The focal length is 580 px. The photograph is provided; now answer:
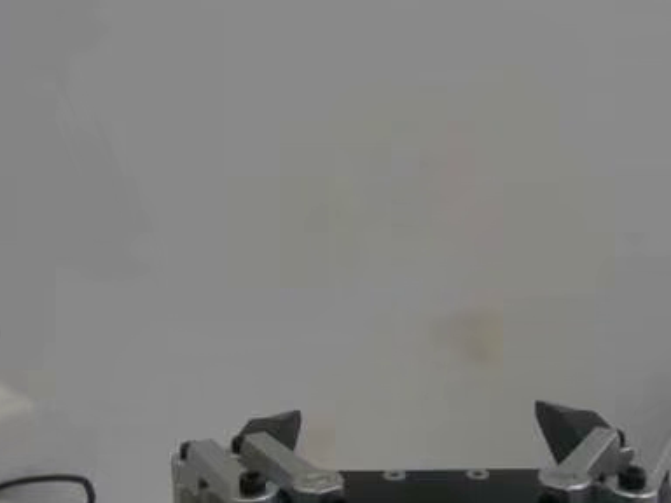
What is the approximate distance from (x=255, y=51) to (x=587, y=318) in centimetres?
51.7

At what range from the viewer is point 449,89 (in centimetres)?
69.9

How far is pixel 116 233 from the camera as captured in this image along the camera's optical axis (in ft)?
2.287

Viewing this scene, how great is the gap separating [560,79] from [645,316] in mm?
321

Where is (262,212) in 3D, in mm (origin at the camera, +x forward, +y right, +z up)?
(686, -82, 45)

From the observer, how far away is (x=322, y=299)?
681 millimetres

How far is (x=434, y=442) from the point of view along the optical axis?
0.676 metres

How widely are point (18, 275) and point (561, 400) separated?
2.185 ft

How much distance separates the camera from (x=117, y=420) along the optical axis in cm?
66.8

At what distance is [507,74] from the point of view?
2.306ft

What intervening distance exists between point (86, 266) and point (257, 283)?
200mm

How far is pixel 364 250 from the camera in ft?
2.249

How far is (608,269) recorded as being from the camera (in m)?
0.698

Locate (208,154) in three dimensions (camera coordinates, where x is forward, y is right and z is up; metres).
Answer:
(0.690, -0.143, 0.111)

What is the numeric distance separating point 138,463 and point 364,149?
44.5cm

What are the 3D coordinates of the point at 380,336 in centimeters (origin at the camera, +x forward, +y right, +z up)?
(68.1, 5.4, -10.1)

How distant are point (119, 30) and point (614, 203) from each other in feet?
2.061

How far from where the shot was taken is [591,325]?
694 mm
